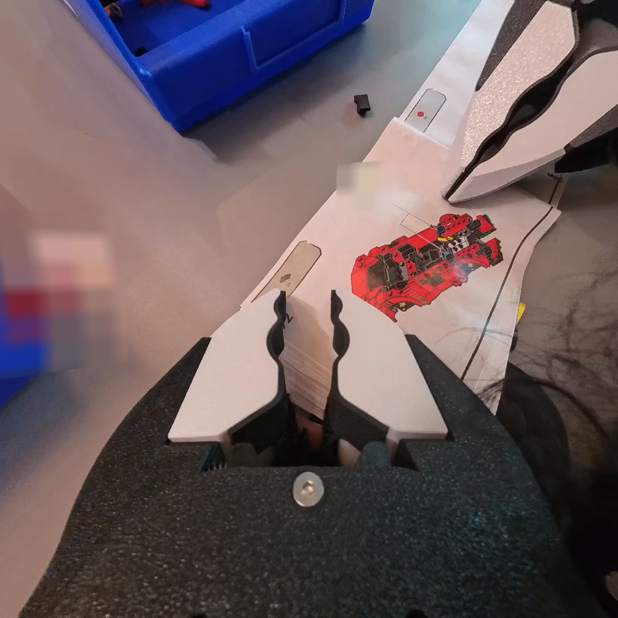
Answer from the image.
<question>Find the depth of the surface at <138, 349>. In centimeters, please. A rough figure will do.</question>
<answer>The surface at <138, 349> sits about 15 centimeters away.</answer>
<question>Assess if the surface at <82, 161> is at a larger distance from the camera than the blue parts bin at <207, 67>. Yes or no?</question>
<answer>yes</answer>
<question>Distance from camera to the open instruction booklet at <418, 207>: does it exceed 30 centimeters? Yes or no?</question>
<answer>no</answer>
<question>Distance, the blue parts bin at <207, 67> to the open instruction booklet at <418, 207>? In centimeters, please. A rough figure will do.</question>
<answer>~15 centimeters</answer>
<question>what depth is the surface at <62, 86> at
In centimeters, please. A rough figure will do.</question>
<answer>Approximately 19 centimeters.</answer>
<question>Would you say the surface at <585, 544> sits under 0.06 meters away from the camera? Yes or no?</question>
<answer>no</answer>
